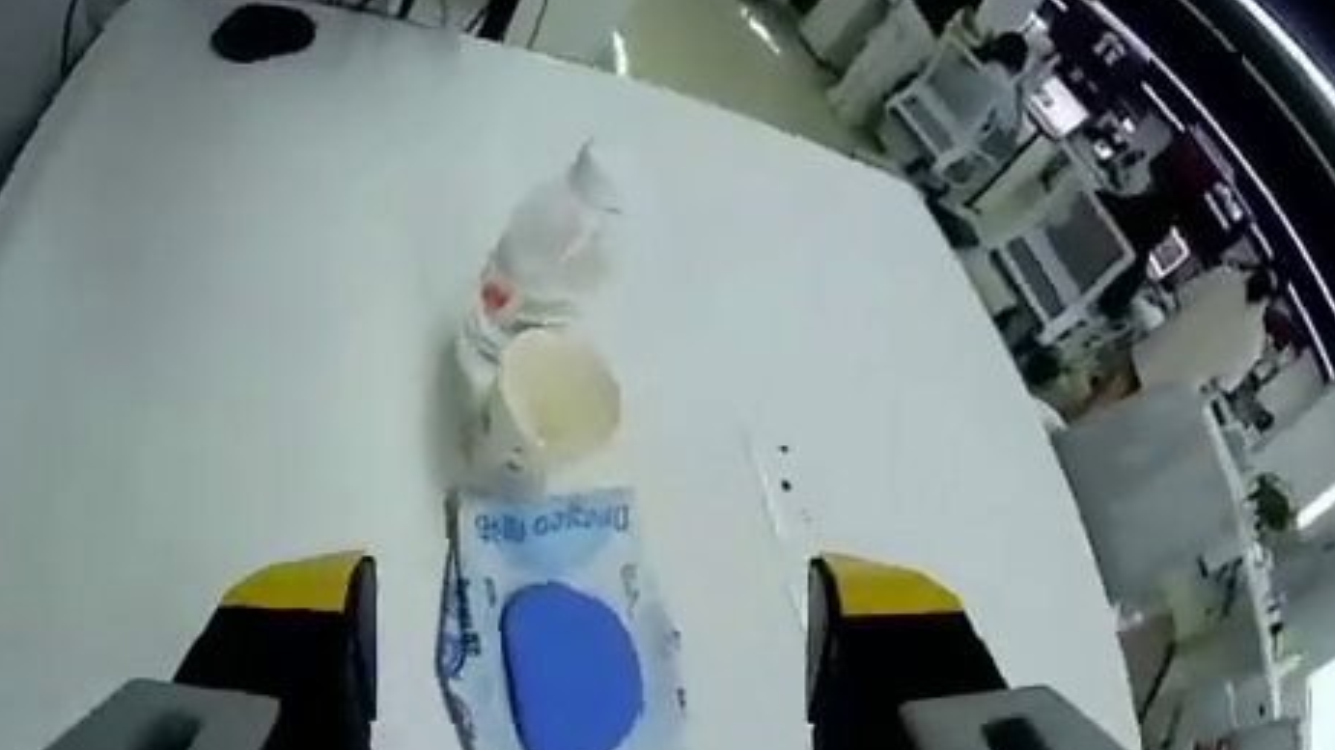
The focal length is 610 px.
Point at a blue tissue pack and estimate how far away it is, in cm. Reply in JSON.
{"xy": [557, 638], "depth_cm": 28.4}
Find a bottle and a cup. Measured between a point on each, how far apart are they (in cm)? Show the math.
Bottle: pixel (551, 262), depth ≈ 29.4 cm
Cup: pixel (551, 409), depth ≈ 29.5 cm
Difference in the image plane ≈ 7.2 cm
Depth difference = 29.5 - 29.4 = 0.1 cm
Straight-line distance = √(difference in the image plane² + depth difference²) = √(7.2² + 0.1²) = 7.2 cm
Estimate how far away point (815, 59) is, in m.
3.902
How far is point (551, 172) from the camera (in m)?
0.542
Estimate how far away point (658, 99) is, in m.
0.724
